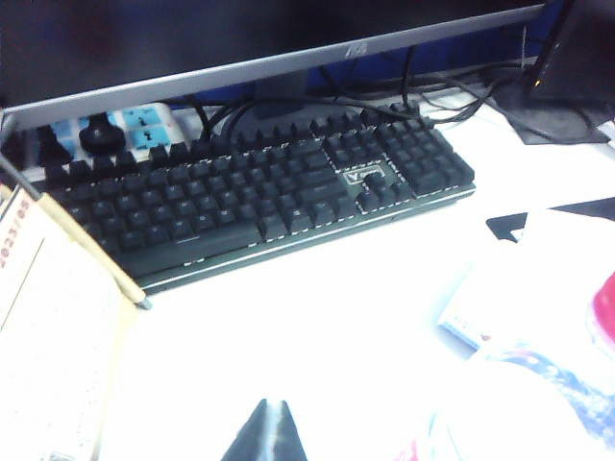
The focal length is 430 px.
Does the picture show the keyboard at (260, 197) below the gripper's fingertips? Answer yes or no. no
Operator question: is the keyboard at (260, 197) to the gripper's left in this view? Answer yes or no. yes
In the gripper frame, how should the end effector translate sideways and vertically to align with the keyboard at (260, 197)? left by 4.3 cm, down by 8.4 cm
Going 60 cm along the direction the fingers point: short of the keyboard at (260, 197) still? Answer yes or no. no
